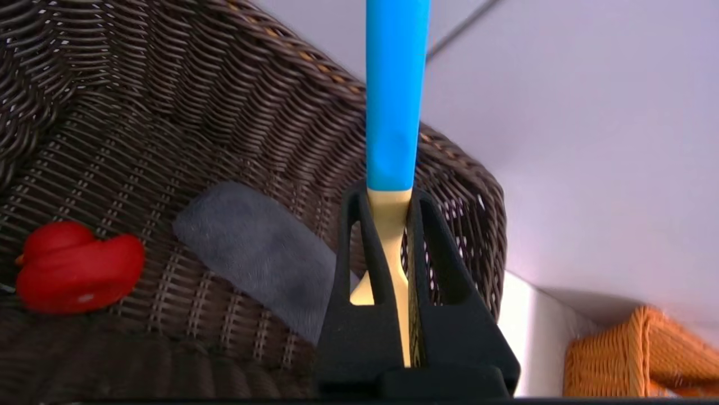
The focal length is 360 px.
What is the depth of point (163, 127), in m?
0.239
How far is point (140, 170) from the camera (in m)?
0.226
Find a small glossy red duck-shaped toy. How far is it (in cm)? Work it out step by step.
Pixel: (79, 270)
Edges: (80, 223), (80, 312)
Size in pixels = 312 - 223 = 89 px
True size ~ 4.4 cm
Depth = focal length * true size / size in pixels = 360 * 4.4 / 89 = 17.8 cm
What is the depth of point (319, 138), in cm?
23.3
